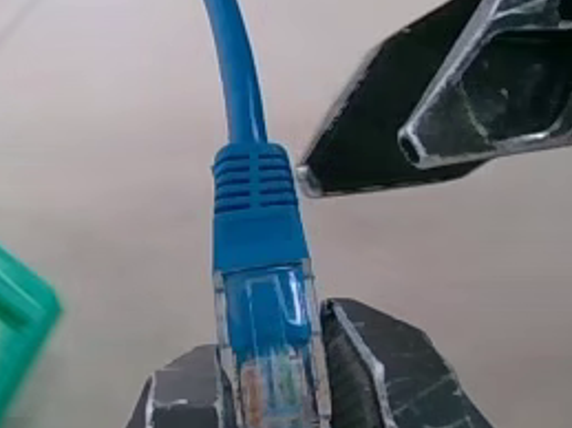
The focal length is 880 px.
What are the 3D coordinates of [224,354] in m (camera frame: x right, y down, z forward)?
(-0.007, 0.015, 0.092)

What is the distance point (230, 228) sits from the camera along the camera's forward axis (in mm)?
106

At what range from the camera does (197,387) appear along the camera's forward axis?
0.258ft

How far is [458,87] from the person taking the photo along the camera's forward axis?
11.5 centimetres

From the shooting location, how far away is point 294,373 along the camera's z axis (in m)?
0.090

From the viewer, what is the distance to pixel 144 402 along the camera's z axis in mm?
79

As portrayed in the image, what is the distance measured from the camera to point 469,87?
0.377 ft

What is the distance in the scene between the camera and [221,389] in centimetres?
7.9

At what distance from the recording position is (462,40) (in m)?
0.117

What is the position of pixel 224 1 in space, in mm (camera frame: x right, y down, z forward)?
(-10, -32, 134)

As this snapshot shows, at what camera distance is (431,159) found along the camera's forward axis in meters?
0.117
